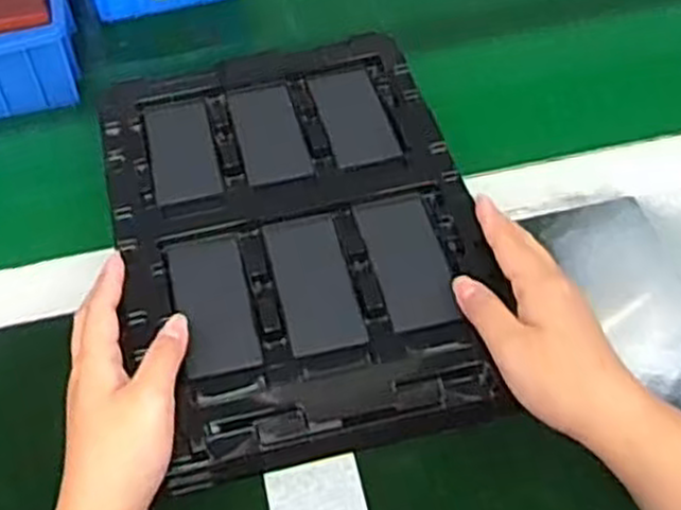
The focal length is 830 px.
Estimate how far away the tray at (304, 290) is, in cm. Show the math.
Opposite edges: (243, 56), (339, 455)
Physical size ~ 25.7 cm
Size in pixels = sqrt((339 - 243)**2 + (455 - 56)**2) = 410 px
Distance = focal length * physical size / size in pixels = 830 * 25.7 / 410 = 52.0 cm
